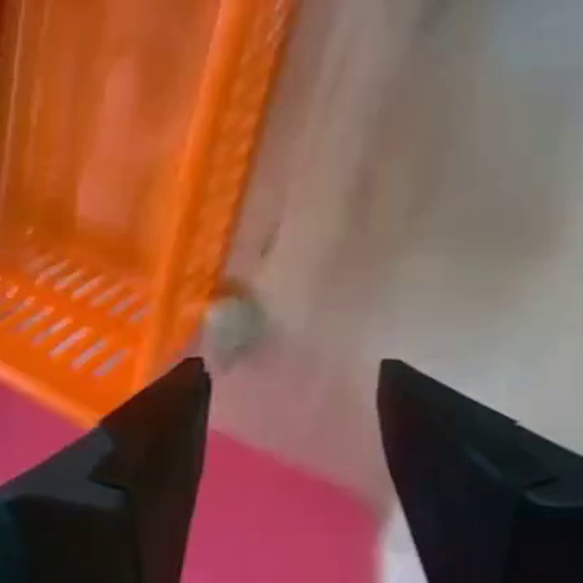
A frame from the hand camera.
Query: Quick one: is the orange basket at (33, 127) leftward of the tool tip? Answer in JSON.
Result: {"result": true}
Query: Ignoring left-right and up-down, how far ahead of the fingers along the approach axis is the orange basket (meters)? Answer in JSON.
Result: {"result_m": 0.079}
